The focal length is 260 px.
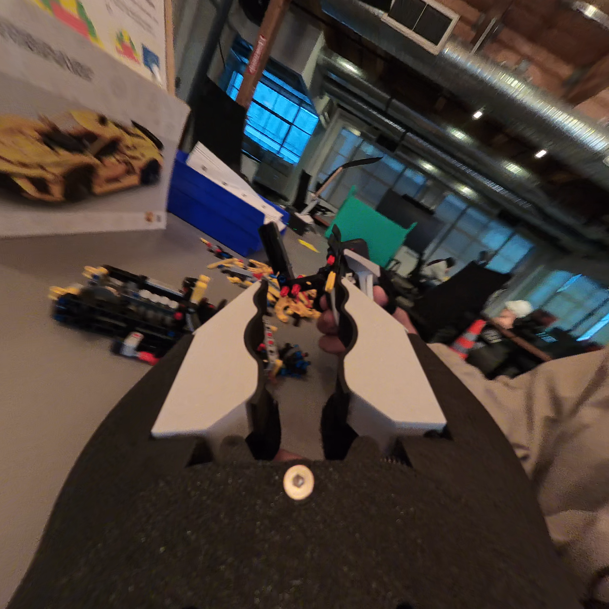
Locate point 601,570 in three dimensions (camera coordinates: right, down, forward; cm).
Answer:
(22.9, 20.5, 19.7)

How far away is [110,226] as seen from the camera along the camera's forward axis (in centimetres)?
35.3

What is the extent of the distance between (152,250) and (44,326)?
20.0cm

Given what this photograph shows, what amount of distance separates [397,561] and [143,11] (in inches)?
22.41

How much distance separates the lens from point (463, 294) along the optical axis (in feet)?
4.021

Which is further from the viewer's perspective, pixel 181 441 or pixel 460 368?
pixel 460 368

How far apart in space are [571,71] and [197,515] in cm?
486.4

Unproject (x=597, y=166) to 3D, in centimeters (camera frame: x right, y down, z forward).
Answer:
(316.9, -150.0, 276.7)

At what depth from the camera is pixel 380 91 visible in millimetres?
4368

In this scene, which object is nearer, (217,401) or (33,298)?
(217,401)

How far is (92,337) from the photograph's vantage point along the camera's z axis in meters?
0.211

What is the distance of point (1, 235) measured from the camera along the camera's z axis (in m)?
0.246

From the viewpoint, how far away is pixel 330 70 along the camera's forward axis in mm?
4552

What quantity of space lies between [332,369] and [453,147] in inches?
217.01

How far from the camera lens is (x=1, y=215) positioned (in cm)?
24.0

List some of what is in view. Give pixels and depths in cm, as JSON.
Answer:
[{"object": "bench", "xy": [66, 379], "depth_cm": 17.6}]

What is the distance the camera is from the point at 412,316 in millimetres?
1109

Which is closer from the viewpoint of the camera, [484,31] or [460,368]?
[460,368]
